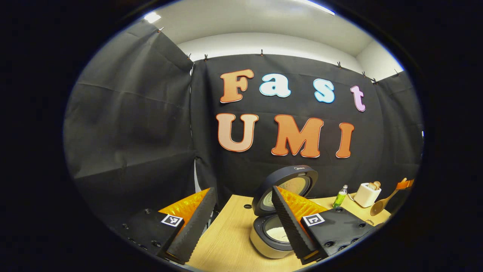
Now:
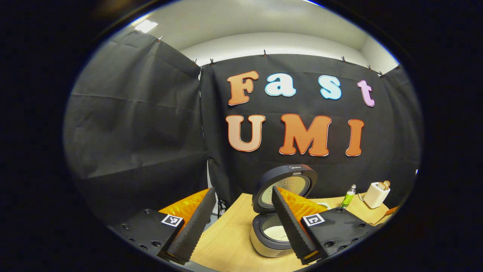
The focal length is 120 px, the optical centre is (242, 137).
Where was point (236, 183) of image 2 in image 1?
[224, 185]
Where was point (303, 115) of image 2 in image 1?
[297, 117]
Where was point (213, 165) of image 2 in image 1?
[200, 165]
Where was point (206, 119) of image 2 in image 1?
[195, 117]
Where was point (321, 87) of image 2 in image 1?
[315, 90]
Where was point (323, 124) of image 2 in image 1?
[316, 126]
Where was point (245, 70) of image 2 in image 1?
[240, 68]
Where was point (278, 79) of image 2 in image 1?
[273, 79]
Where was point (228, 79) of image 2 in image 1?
[222, 76]
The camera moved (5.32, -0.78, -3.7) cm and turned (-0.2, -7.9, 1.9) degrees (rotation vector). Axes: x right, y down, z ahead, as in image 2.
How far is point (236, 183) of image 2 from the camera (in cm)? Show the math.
Same point in image 1: (224, 185)
Lens distortion: too large to triangulate
Estimated depth ≈ 101.2 cm
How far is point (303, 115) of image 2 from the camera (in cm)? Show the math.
Same point in image 1: (297, 117)
Lens distortion: too large to triangulate
Estimated depth ≈ 74.6 cm
